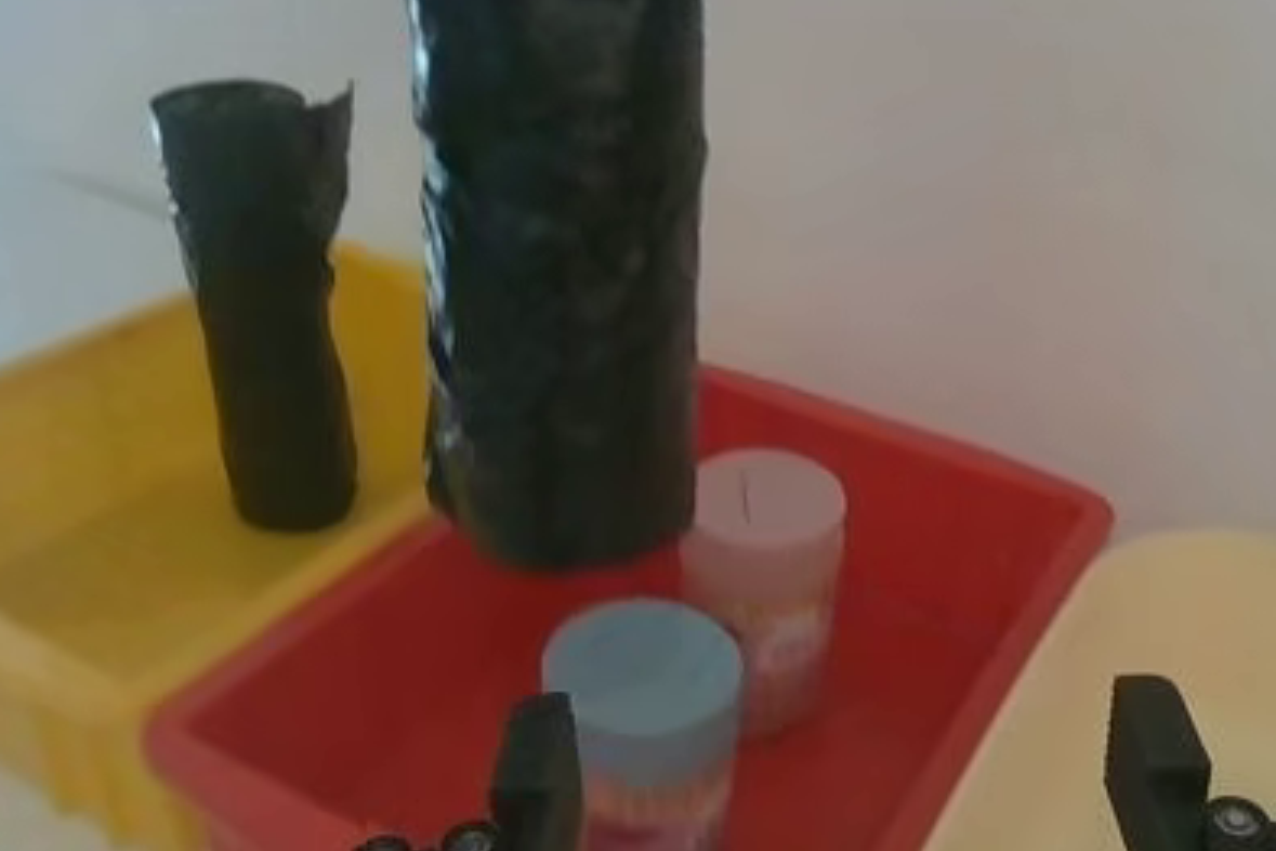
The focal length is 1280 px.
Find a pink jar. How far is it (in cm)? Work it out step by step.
Location: (764, 547)
Endpoints: (686, 581), (831, 604)
Apparent size = √((831 − 686)² + (604 − 581)²) = 147 px
Actual size ≈ 4.3 cm
Distance from the camera = focal length × actual size / apparent size = 1280 × 4.3 / 147 = 37.4 cm
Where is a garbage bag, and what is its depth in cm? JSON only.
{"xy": [556, 76], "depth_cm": 18.9}
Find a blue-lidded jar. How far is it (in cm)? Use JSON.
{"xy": [647, 670], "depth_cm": 30.1}
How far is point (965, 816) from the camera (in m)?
0.290
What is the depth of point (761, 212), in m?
0.527
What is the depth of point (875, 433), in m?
0.440
